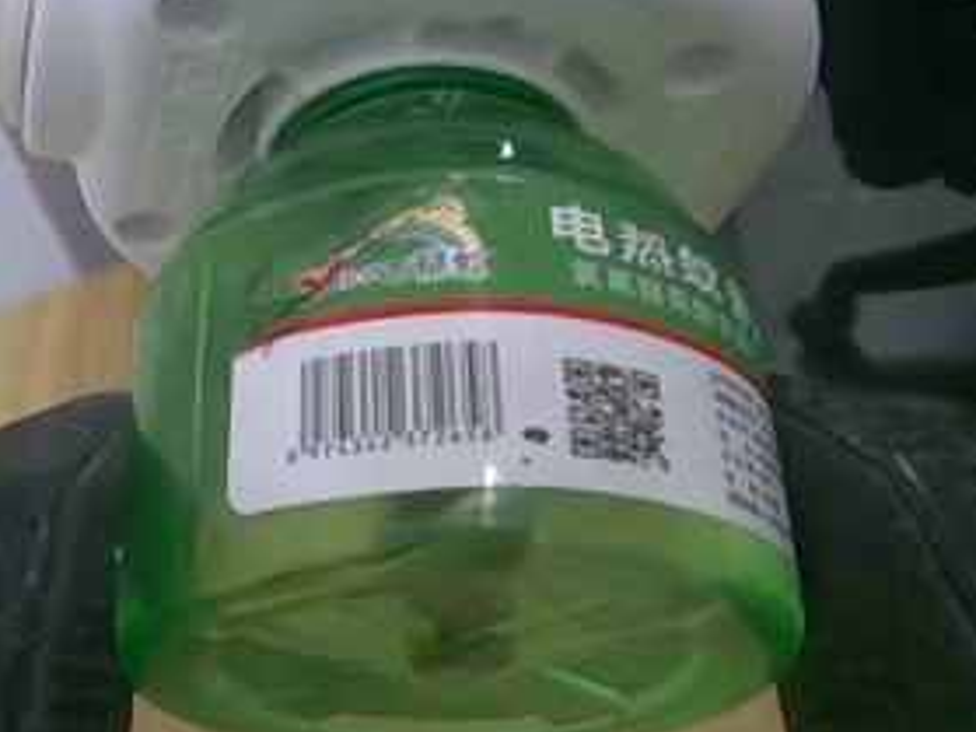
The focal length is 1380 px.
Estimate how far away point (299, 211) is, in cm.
8.0
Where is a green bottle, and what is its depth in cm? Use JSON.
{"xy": [456, 509], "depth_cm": 6.8}
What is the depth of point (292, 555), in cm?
7.0
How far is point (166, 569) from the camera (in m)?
0.074
